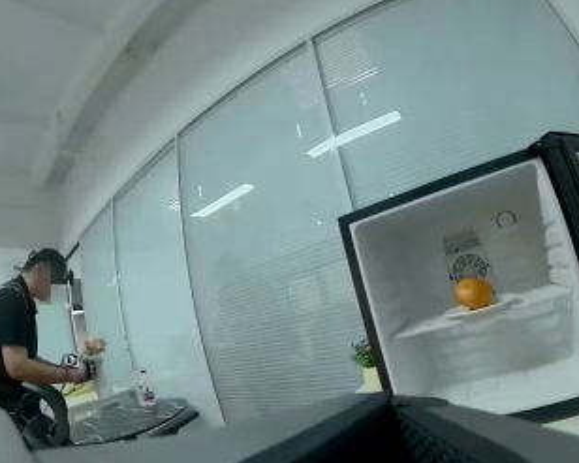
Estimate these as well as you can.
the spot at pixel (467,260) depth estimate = 0.6 metres.
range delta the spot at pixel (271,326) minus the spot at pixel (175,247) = -0.5 metres.
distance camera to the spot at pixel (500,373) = 0.5 metres.
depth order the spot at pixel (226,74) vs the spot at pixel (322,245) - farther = The spot at pixel (226,74).
